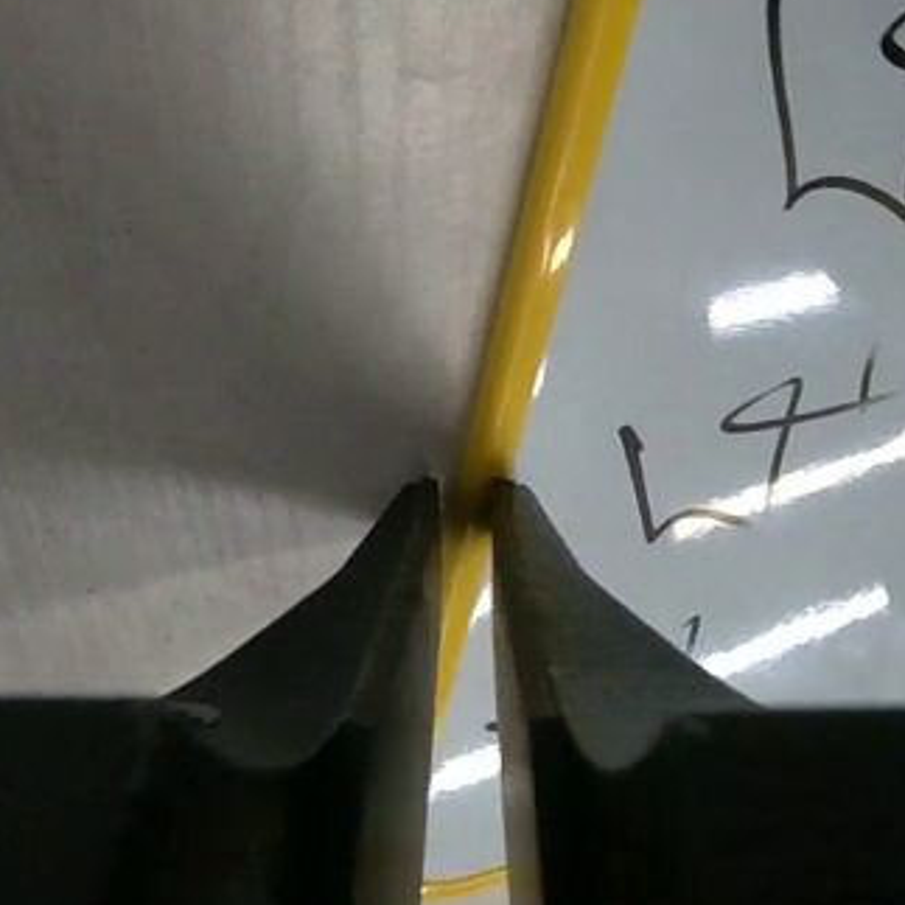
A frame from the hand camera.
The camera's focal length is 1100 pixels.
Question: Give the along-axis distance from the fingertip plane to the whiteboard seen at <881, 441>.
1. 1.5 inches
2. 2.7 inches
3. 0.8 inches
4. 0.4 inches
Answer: 3

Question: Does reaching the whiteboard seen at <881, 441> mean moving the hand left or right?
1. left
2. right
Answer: 2

